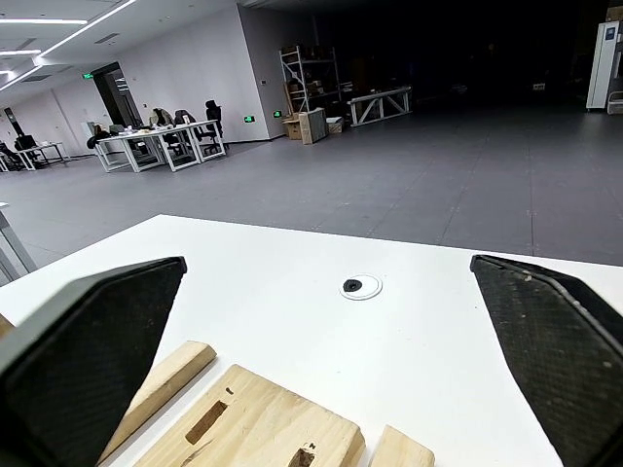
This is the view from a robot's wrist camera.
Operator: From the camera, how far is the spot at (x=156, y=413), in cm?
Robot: About 28 cm.
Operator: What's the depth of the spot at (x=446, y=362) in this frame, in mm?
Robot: About 273 mm.
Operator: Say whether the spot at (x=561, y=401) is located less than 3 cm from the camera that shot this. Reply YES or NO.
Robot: NO.
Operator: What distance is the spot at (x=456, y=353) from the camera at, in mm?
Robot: About 278 mm.
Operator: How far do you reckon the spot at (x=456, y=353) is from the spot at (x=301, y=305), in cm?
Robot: About 19 cm.
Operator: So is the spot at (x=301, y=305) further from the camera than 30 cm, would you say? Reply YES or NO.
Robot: YES.
